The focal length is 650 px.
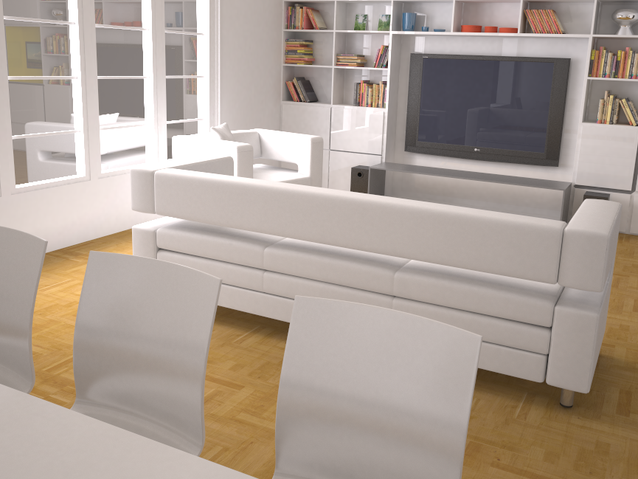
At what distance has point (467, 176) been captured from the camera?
6.42 metres

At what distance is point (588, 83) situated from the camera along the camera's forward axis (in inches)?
244

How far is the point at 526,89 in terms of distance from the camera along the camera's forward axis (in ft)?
21.3

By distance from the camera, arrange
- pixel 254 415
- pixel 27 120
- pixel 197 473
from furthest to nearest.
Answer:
pixel 27 120 > pixel 254 415 > pixel 197 473

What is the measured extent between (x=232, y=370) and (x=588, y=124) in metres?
4.48

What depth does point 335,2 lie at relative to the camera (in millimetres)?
7041

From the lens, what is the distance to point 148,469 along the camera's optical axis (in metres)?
1.29

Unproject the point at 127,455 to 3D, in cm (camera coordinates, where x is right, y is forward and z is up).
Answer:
(-38, 133, -43)

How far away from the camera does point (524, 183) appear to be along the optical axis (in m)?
6.16

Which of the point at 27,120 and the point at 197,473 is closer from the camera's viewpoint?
the point at 197,473

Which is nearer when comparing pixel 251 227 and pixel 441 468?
pixel 441 468

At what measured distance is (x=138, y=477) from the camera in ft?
4.15

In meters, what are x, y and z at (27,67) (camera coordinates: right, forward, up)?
(-2.07, 4.66, 1.23)

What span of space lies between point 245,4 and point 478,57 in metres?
2.48

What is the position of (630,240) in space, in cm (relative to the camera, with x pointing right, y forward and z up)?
(286, 595, -1)

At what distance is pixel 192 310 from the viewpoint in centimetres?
179

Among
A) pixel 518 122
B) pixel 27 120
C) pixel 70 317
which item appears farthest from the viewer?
pixel 518 122

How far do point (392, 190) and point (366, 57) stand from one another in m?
1.54

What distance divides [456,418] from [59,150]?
4.38 metres

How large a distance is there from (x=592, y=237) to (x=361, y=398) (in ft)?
5.18

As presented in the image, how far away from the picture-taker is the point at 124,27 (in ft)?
17.7

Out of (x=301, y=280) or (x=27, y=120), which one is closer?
(x=301, y=280)

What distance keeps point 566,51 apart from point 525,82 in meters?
0.48
